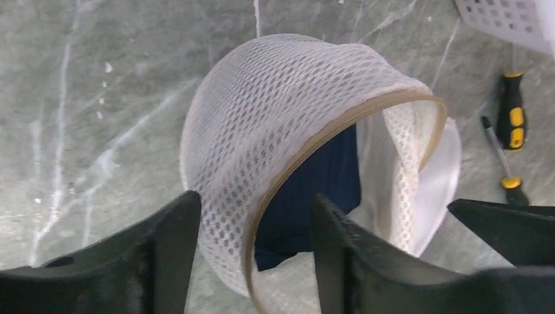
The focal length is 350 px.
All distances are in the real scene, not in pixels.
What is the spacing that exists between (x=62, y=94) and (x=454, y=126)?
0.326 m

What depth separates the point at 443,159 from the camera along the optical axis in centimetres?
35.8

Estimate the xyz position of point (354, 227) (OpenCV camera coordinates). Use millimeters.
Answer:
(23, 21, 103)

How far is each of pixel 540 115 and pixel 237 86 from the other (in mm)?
418

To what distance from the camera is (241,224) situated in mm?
139

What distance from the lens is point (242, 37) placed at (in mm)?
243

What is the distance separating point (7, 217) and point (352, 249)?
22.6 cm

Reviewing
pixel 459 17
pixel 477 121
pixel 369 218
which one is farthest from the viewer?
pixel 477 121

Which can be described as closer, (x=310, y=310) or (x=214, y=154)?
(x=214, y=154)

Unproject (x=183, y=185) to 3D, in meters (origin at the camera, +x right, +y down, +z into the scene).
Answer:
(-0.069, 0.021, 0.256)

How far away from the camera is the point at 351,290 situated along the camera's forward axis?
7.8 centimetres

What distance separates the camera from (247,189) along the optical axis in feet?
0.442

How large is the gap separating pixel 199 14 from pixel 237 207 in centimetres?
14.6

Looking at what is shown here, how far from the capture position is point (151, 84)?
8.90 inches

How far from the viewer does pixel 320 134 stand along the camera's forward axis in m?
0.112

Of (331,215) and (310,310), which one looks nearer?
(331,215)

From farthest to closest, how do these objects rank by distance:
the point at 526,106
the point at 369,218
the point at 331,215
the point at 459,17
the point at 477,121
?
the point at 526,106
the point at 477,121
the point at 459,17
the point at 369,218
the point at 331,215

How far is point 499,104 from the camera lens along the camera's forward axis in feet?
1.248

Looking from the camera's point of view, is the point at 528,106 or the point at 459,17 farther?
the point at 528,106

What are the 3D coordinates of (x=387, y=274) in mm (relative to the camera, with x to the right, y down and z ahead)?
(20, 22, 66)

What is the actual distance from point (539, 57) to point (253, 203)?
0.414 m

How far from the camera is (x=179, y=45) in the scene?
0.743 ft
